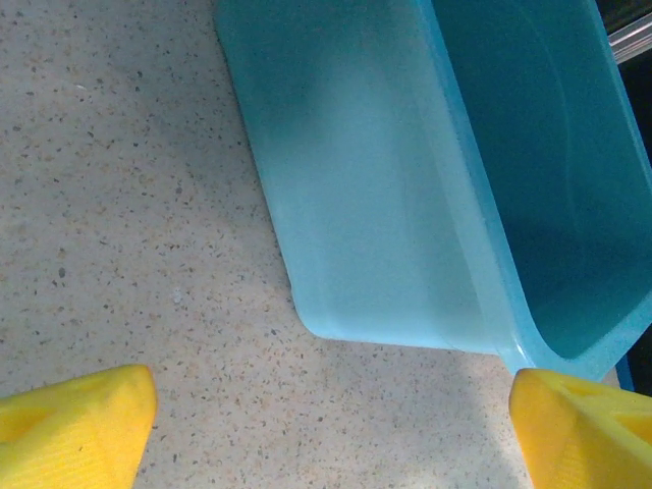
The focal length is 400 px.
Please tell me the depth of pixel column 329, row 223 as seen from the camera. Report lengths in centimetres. 23.5cm
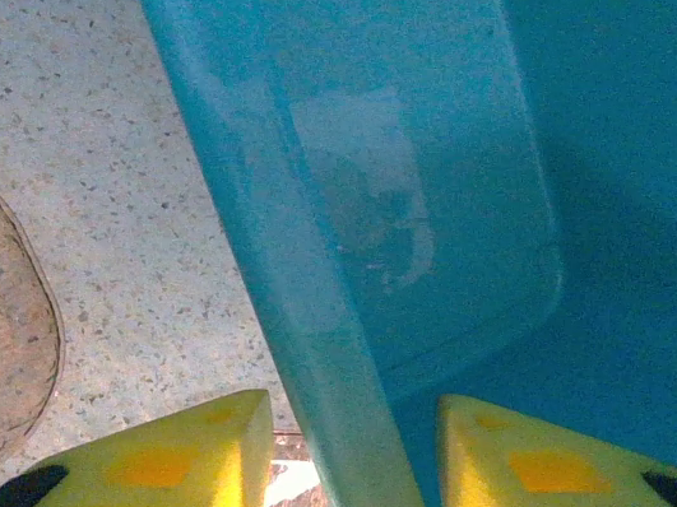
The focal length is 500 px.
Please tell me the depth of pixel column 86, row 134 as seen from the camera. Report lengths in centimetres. 22.1cm
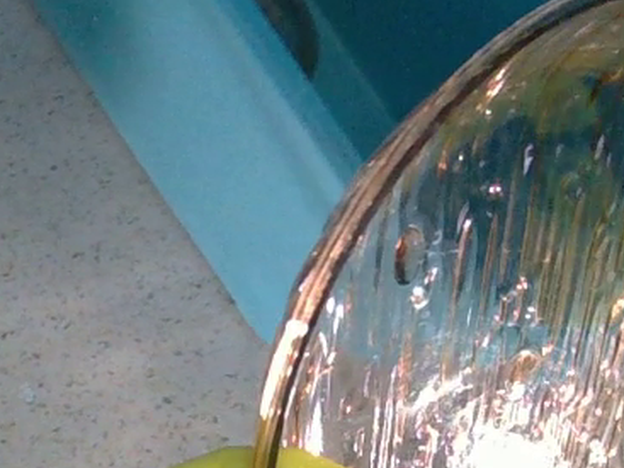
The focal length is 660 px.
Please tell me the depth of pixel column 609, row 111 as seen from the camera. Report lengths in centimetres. 12.7cm
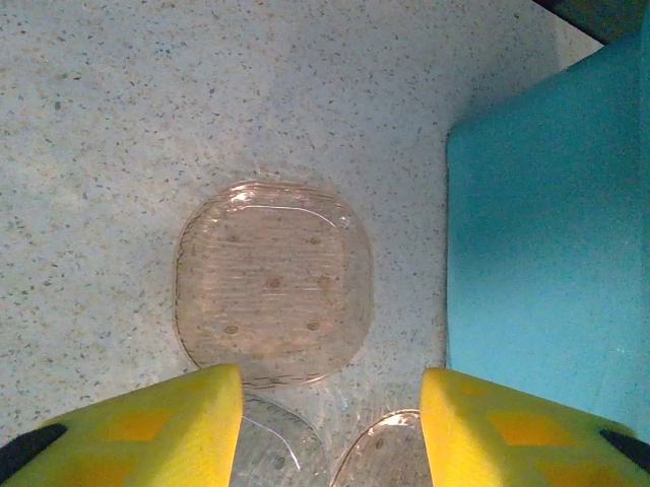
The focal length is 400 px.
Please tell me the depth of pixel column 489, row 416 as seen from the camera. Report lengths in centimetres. 6.8cm
